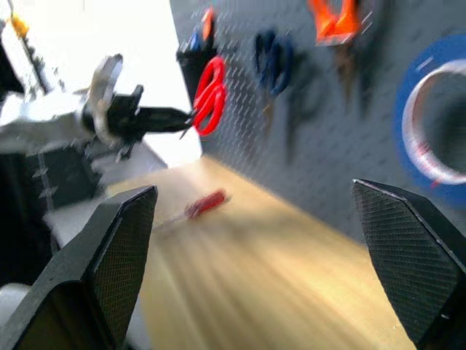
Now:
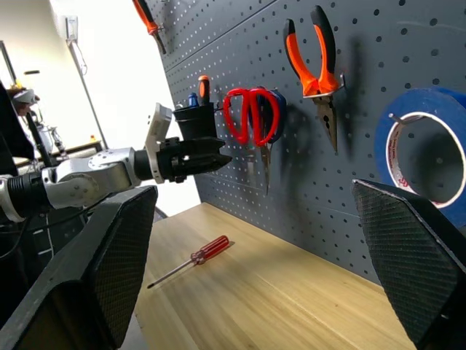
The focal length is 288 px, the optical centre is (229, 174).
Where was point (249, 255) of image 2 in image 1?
[244, 213]
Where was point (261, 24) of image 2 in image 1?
out of view
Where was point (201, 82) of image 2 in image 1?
[205, 22]
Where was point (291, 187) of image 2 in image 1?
[295, 146]
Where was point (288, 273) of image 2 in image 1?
[283, 234]
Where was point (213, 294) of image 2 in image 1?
[204, 249]
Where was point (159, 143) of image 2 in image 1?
moved
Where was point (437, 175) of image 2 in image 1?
[464, 143]
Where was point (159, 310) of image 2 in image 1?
[149, 260]
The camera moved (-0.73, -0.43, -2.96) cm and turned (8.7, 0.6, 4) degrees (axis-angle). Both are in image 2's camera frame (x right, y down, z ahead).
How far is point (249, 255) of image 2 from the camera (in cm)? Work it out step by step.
In image 1: (244, 213)
Lens distortion: small
Corrected for the turn = (244, 213) rotated by (-8.7, -0.6, -4) degrees = (246, 258)
Disparity in x = 246 - 249 = -3 px, too small to triangulate
Depth by eye: about 53.4 cm
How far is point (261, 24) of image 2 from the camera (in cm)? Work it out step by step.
In image 1: out of view, so can't triangulate
Depth by eye: about 40.0 cm
